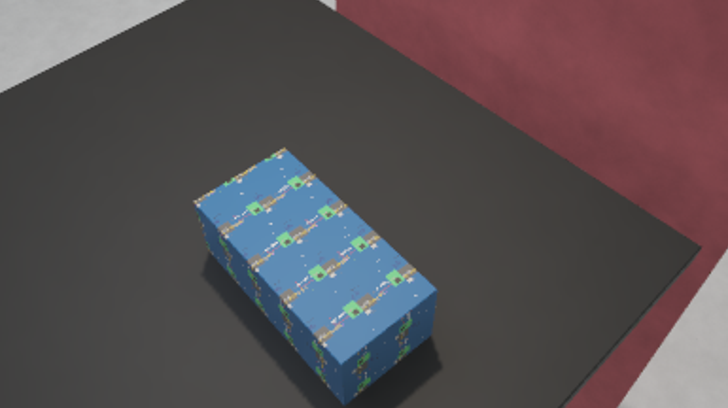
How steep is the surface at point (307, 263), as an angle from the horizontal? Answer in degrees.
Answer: 0 deg
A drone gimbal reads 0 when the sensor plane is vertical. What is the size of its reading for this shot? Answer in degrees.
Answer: 51 deg
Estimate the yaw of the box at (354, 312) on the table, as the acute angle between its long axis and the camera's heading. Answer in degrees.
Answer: 40 deg
